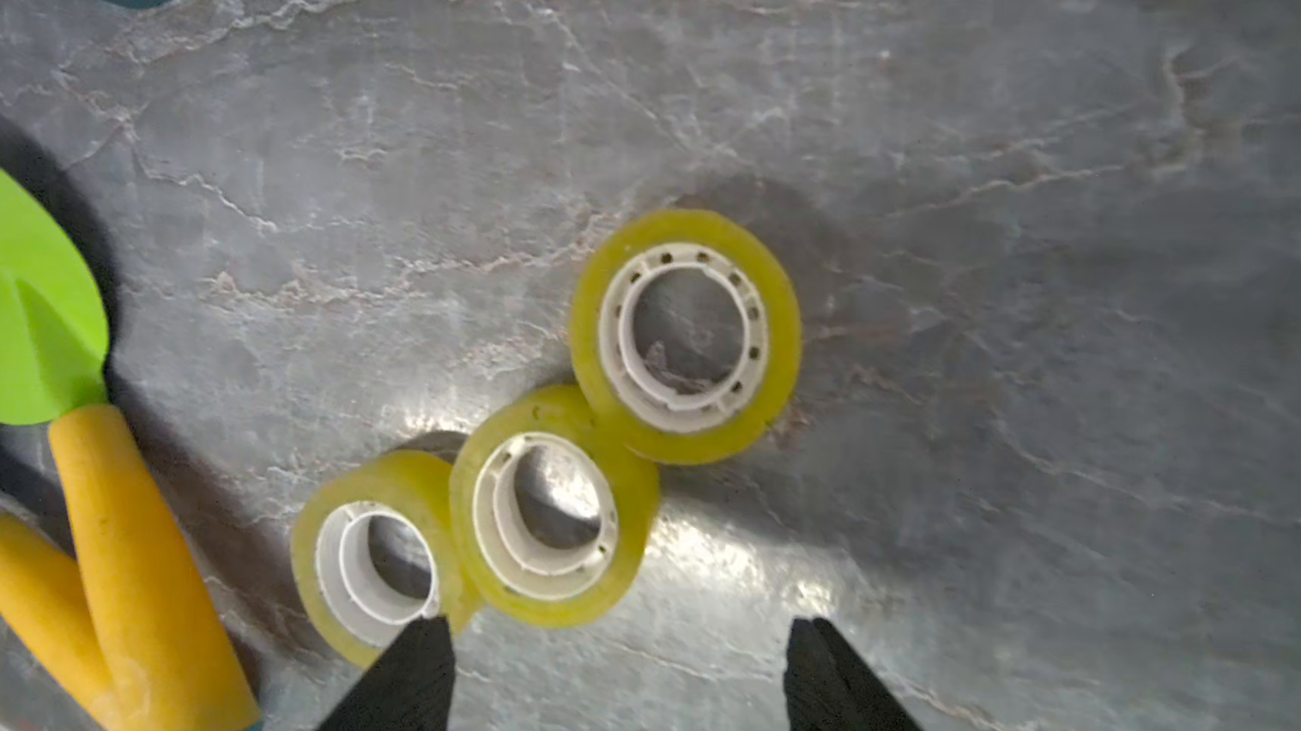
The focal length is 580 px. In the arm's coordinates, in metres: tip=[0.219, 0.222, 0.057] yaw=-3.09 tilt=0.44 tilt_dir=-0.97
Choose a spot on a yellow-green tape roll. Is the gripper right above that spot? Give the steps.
Yellow-green tape roll: at (553, 587)
Where the gripper would land: (652, 555)
Gap right in the picture ≈ -0.022 m
Gap up in the picture ≈ -0.008 m
Picture right, in the arm's axes = (cos(yaw), sin(yaw)) = (cos(-3.09), sin(-3.09)) = (-0.999, -0.052)
Picture up, in the arm's axes = (-sin(yaw), cos(yaw)) = (0.052, -0.999)
Move = gap right * picture right + gap up * picture up = -0.022 * (-0.999, -0.052) + (-0.008) * (0.052, -0.999) = (0.022, 0.009) m
New position = tip + move = (0.219, 0.222) + (0.022, 0.009) = (0.241, 0.231) m
Length of the move = sqrt(0.022^2 + 0.009^2) = 0.024 m
Lined up (within 0.02 m)? 0.024 >= 0.02, so no
